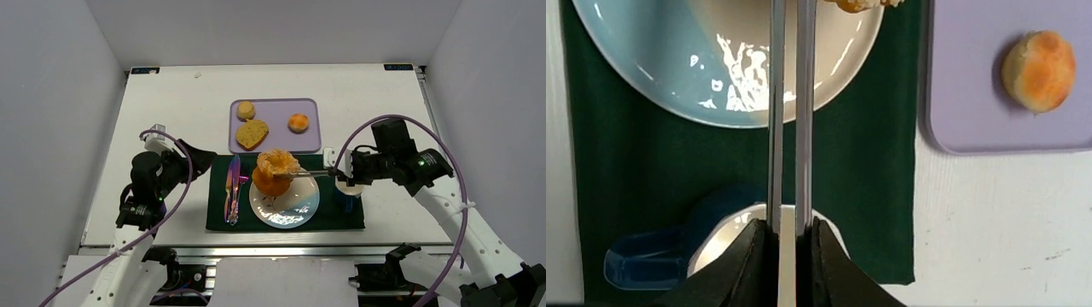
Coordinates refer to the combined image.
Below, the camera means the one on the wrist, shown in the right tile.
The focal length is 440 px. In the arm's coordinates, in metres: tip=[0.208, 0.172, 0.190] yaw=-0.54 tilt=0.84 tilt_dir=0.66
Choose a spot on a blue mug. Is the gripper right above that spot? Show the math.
Blue mug: at (662, 253)
Spot straight below the gripper: (708, 176)
Error right in the image ≈ -0.035 m
Error up in the image ≈ -0.031 m
Image right, in the arm's axes = (cos(yaw), sin(yaw)) = (cos(-0.54), sin(-0.54)) = (0.858, -0.514)
Image up, in the arm's axes = (-sin(yaw), cos(yaw)) = (0.514, 0.858)
Move = error right * image right + error up * image up = -0.035 * (0.858, -0.514) + (-0.031) * (0.514, 0.858) = (-0.046, -0.009) m
New position = tip + move = (0.208, 0.172) + (-0.046, -0.009) = (0.162, 0.163) m
Distance to move = sqrt((-0.046)^2 + (-0.009)^2) = 0.047 m
Lined up (within 0.02 m)? 0.047 >= 0.02, so no
